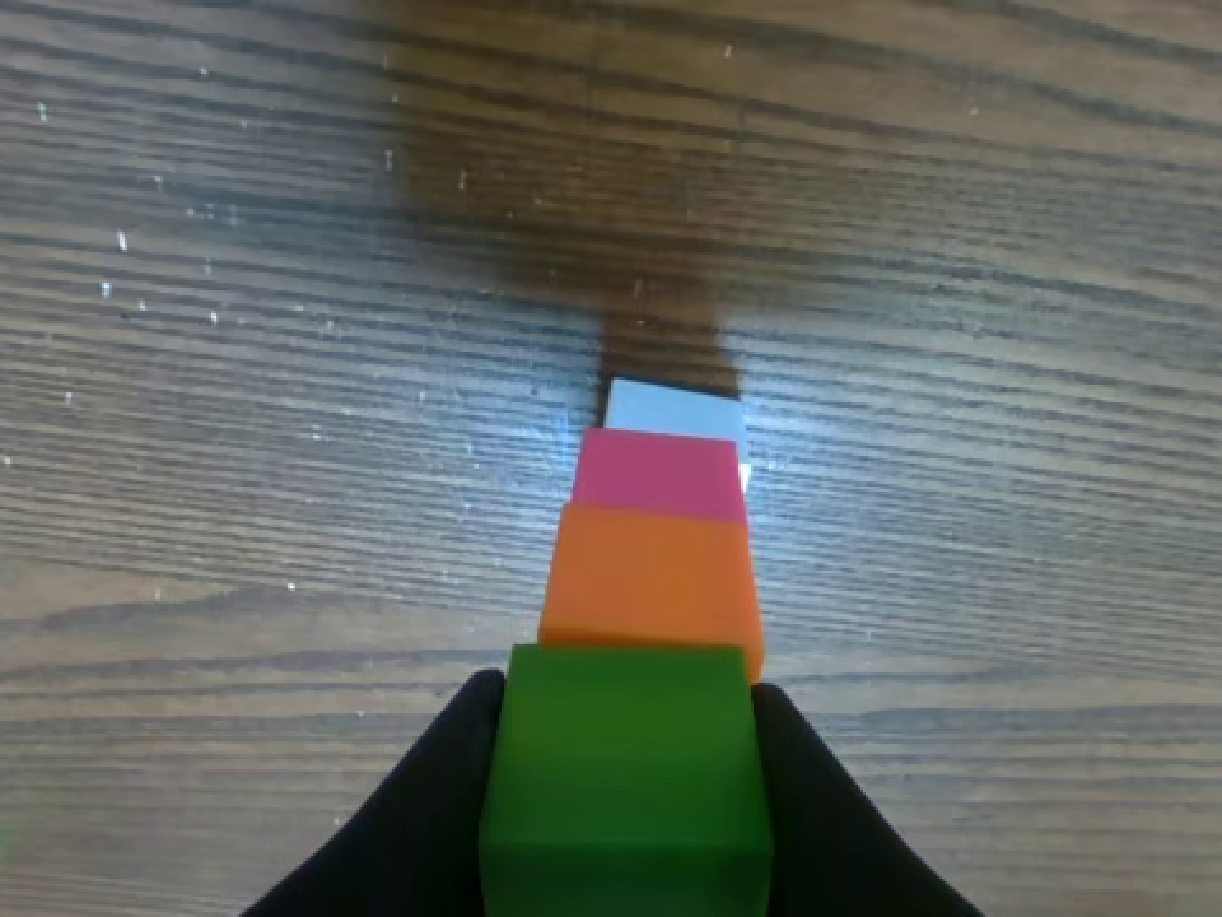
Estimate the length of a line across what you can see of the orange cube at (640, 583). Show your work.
True size ≈ 2.5 cm
Opposite edges: (553, 567), (758, 605)
Apparent size = √((758 − 553)² + (605 − 567)²) = 208 px
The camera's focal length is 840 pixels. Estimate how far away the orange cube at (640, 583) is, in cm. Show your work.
Depth = focal length × true size / apparent size = 840 × 2.5 / 208 = 10.1 cm
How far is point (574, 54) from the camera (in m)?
0.134
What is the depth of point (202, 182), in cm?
14.7
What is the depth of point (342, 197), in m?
0.147
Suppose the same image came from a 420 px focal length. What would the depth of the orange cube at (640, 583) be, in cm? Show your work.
Depth = focal length × true size / apparent size = 420 × 2.5 / 208 = 5.0 cm
